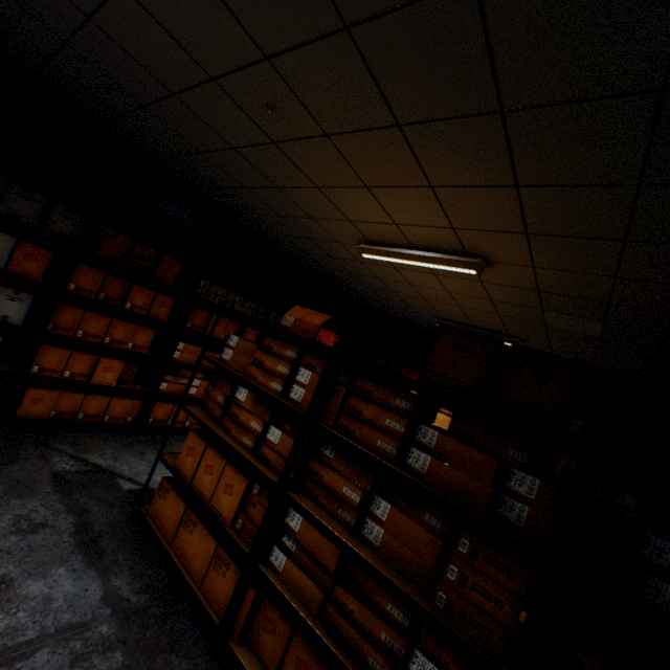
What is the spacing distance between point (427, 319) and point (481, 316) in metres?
1.54

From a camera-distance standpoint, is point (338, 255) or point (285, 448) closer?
point (285, 448)

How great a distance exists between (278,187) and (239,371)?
1.68m

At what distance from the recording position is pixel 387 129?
1758 millimetres

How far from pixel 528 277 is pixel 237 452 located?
2635 millimetres

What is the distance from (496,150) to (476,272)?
1320 mm

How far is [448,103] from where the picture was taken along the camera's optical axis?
1458mm

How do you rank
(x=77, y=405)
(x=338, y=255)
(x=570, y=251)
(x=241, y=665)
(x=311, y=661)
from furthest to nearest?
(x=338, y=255) → (x=77, y=405) → (x=570, y=251) → (x=241, y=665) → (x=311, y=661)

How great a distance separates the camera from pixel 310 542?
1.74 metres

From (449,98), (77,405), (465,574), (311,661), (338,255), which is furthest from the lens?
(338,255)

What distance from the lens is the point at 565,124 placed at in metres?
1.34

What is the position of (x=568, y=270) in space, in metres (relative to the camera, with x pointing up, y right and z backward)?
(0.47, 1.69, -2.42)

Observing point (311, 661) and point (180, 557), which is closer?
point (311, 661)

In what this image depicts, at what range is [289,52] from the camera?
1531mm

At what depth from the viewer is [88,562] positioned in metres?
2.06

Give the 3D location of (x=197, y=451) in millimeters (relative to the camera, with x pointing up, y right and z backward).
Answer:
(-836, -986, -2400)

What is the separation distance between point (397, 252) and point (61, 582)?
3.32 metres

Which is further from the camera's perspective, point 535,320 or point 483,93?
point 535,320

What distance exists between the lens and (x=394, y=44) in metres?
1.30

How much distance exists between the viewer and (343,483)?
1771 mm

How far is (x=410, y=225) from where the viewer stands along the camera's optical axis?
2711mm

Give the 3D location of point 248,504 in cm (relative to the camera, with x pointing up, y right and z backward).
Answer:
(-104, -53, -205)

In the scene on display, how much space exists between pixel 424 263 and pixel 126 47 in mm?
2534
